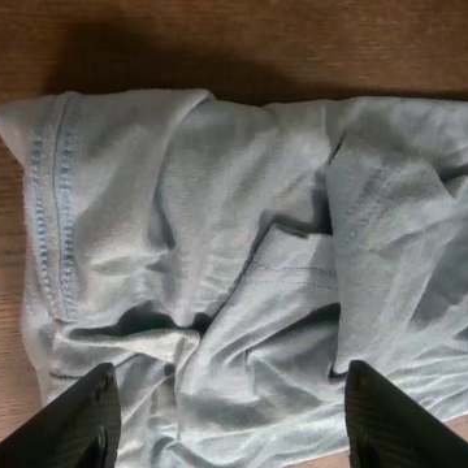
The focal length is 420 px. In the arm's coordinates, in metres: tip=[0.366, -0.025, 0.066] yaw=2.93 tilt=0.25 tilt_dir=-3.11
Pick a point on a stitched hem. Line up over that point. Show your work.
Stitched hem: at (52, 195)
Spot straight below the gripper: (193, 267)
Offset right in the picture ≈ -0.040 m
Offset up in the picture ≈ 0.031 m
Picture right, in the arm's axes = (cos(yaw), sin(yaw)) = (cos(2.93), sin(2.93)) = (-0.978, 0.210)
Picture up, in the arm's axes = (-sin(yaw), cos(yaw)) = (-0.210, -0.978)
Move = offset right · picture right + offset up · picture up = -0.040 · (-0.978, 0.210) + 0.031 · (-0.210, -0.978) = (0.033, -0.039) m
Target = tip + move = (0.366, -0.025) + (0.033, -0.039) = (0.399, -0.064) m
Length of the move = √(0.033² + (-0.039)²) = 0.051 m
Lined up before moving (within 0.02 m)? 0.051 ≥ 0.02, so no
